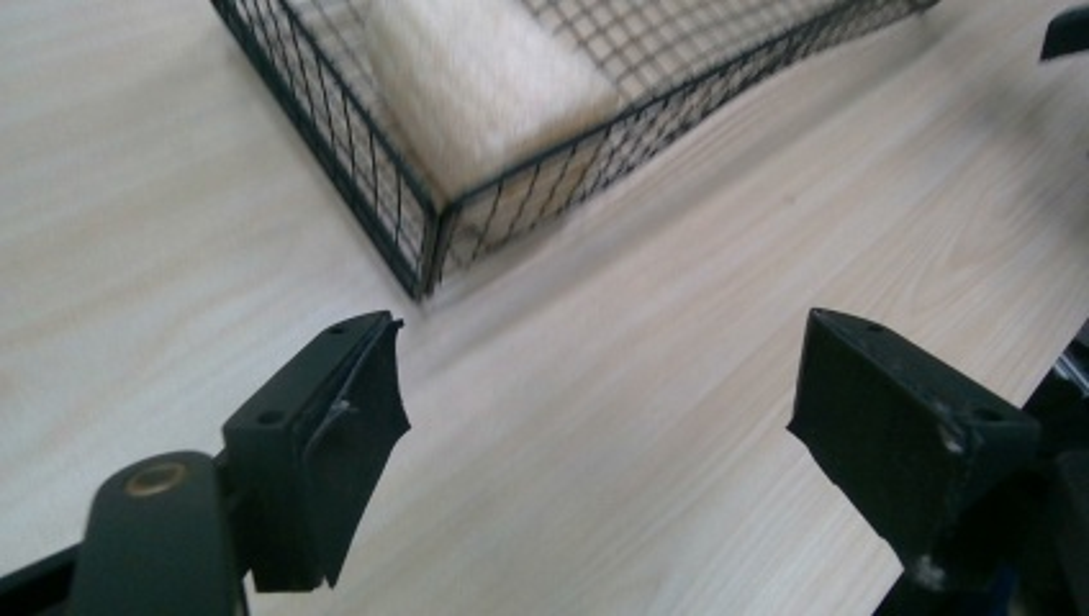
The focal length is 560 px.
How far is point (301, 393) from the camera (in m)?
0.07
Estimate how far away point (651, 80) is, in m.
0.27
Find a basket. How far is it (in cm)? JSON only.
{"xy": [681, 52], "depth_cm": 28.1}
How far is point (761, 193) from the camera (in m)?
0.27
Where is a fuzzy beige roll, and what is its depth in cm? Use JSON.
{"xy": [494, 93], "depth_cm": 16.6}
